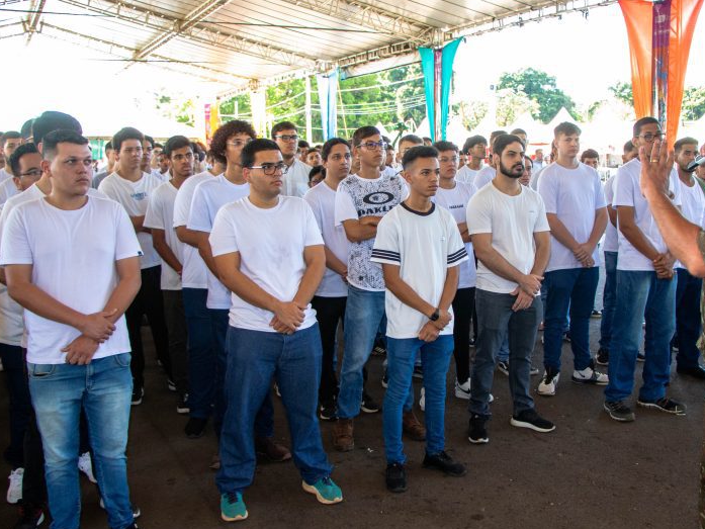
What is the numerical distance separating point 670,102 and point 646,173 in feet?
31.3

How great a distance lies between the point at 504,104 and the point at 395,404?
55.6m

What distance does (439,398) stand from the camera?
3.57 meters

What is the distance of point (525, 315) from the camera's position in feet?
13.6

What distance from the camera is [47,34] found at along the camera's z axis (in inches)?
915

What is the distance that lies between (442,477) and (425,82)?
46.7 ft

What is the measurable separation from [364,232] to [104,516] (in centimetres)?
224

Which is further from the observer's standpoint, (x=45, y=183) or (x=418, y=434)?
(x=418, y=434)

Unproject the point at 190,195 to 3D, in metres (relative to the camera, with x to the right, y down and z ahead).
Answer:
(-1.10, -0.47, 4.25)

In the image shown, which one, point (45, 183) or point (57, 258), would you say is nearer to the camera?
point (57, 258)

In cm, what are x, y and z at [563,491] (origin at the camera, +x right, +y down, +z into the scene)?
(121, 130, 339)

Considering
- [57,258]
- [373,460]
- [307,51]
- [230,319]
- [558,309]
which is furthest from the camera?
[307,51]

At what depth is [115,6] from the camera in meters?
19.6

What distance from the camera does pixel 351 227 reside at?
4.09m

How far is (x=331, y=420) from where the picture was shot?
461 cm

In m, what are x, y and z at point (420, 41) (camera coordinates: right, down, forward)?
(1.85, -6.02, 16.58)

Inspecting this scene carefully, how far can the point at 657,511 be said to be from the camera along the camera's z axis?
3.13m

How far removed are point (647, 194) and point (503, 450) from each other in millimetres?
2193

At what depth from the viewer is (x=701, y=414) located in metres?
4.40

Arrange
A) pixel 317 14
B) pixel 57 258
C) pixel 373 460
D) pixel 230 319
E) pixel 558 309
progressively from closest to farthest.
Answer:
pixel 57 258, pixel 230 319, pixel 373 460, pixel 558 309, pixel 317 14

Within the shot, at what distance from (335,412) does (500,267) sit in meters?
1.68

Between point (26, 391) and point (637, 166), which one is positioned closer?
point (26, 391)

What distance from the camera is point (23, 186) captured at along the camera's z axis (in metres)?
3.99
